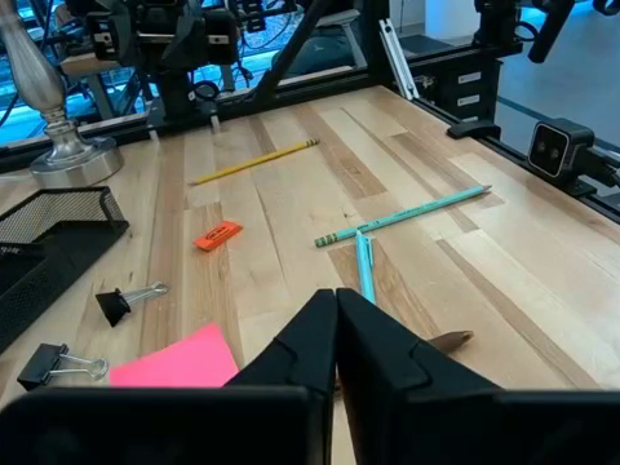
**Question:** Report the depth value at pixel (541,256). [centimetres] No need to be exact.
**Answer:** 33 cm

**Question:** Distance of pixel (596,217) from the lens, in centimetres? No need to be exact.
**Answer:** 36 cm

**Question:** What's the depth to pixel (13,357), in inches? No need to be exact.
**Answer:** 13 in

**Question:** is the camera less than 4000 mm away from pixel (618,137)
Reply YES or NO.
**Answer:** YES

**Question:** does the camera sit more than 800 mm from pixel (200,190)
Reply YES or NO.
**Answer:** NO

